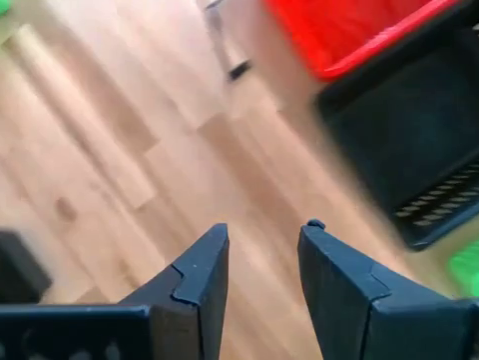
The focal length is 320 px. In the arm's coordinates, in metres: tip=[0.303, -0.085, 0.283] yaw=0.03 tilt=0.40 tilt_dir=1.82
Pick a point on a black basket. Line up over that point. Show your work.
Black basket: at (439, 130)
Where the gripper would land: (263, 202)
Offset right in the image ≈ 0.216 m
Offset up in the image ≈ 0.090 m
Image right, in the arm's axes = (cos(yaw), sin(yaw)) = (cos(0.03), sin(0.03)) = (1.000, 0.030)
Image up, in the arm's axes = (-sin(yaw), cos(yaw)) = (-0.030, 1.000)
Move = offset right × image right + offset up × image up = 0.216 × (1.000, 0.030) + 0.090 × (-0.030, 1.000) = (0.213, 0.096) m
Goal = tip + move = (0.303, -0.085) + (0.213, 0.096) = (0.516, 0.011) m
Length of the move = √(0.213² + 0.096²) = 0.234 m
Lined up before the move (within 0.02 m)? 0.234 ≥ 0.02, so no
